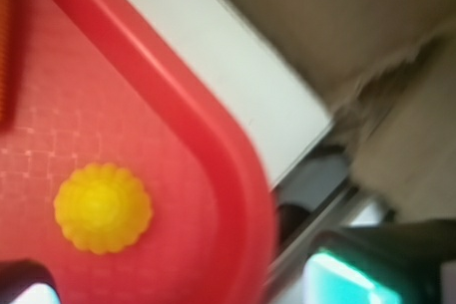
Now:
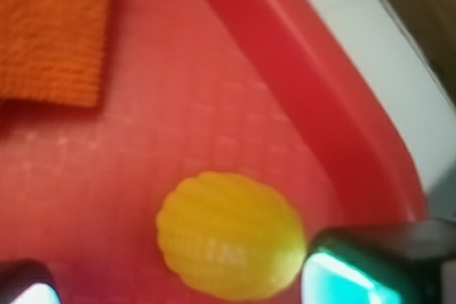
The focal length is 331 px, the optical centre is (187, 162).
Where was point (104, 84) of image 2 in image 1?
[10, 105]
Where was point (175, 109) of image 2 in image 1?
[67, 119]
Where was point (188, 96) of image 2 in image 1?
[76, 108]
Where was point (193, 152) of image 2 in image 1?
[83, 150]
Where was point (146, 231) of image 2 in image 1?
[49, 214]
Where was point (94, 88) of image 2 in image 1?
out of view
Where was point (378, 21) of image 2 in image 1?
[237, 35]
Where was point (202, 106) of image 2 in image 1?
[88, 115]
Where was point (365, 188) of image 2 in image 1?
[220, 166]
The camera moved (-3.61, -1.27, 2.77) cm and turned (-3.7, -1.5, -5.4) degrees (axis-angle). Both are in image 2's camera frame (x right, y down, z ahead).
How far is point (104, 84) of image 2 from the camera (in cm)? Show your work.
Same point in image 1: (10, 105)
Lens distortion: small
Without the rotation = (10, 105) rotated by (3.7, 1.5, 5.4) degrees = (26, 68)
Shift in x = 26 - 104 = -78 px
Pixels from centre = 26 - 187 = -161 px
Depth = (focal length * move right - pixels from centre * move ahead) / shift = (331 * (-3.61) - (-161) * 2.77) / (-78) = (-1194.91 - (-445.97)) / (-78) = -748.94 / (-78) = 9.6 cm
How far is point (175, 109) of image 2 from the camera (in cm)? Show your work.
Same point in image 1: (67, 119)
Lens distortion: small
Without the rotation = (67, 119) rotated by (3.7, 1.5, 5.4) degrees = (81, 87)
Shift in x = 81 - 175 = -94 px
Pixels from centre = 81 - 187 = -106 px
Depth = (focal length * move right - pixels from centre * move ahead) / shift = (331 * (-3.61) - (-106) * 2.77) / (-94) = (-1194.91 - (-293.62)) / (-94) = -901.29 / (-94) = 9.6 cm
